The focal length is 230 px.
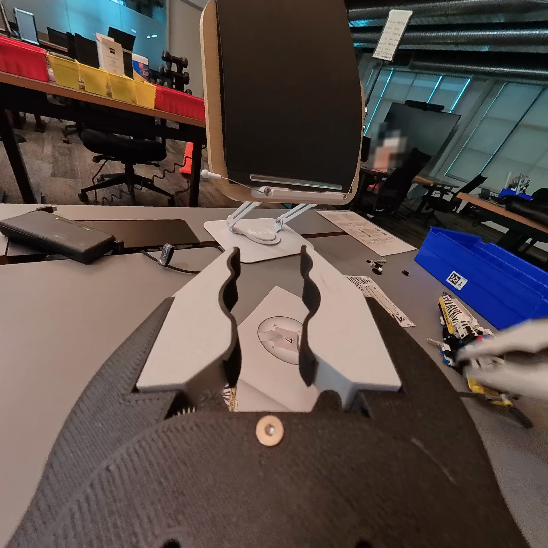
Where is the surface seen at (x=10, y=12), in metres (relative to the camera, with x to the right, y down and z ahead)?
(-4.167, -4.144, 3.643)

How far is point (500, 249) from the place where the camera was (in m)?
0.64

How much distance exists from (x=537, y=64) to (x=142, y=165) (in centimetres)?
698.6

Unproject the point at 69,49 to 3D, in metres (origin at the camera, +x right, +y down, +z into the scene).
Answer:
(-1.727, -1.896, 1.942)

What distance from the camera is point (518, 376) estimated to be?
176mm

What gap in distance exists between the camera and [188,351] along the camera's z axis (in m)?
0.07

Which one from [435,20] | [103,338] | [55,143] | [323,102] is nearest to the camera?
[103,338]

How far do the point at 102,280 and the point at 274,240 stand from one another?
0.32 m

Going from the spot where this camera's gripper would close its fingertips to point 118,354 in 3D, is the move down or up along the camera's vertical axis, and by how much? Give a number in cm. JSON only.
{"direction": "down", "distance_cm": 3.9}

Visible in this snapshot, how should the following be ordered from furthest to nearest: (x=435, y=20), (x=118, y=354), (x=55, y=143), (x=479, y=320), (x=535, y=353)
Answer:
(x=435, y=20) → (x=55, y=143) → (x=479, y=320) → (x=535, y=353) → (x=118, y=354)

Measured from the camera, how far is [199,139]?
1.50 meters

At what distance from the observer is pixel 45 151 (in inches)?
91.25

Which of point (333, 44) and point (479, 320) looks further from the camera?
point (479, 320)

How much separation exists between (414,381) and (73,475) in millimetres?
83

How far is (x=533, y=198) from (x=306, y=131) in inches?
71.01

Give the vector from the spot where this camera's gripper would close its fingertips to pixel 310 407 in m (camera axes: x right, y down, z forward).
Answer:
(0.036, 0.148, 0.077)

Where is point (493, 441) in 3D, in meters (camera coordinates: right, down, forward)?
(0.257, 0.196, 0.269)

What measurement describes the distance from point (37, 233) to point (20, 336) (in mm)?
164

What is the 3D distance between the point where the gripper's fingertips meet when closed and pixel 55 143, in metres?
3.75

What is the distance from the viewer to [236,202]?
2.60 m

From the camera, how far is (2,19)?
2545 mm

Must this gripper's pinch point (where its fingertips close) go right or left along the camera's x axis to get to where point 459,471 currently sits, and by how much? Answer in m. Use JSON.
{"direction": "right", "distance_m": 0.038}

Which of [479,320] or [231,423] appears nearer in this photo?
[231,423]

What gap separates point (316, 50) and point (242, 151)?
0.23m

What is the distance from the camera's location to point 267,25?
0.31m

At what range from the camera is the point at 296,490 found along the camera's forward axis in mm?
42

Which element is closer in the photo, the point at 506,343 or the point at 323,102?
the point at 506,343
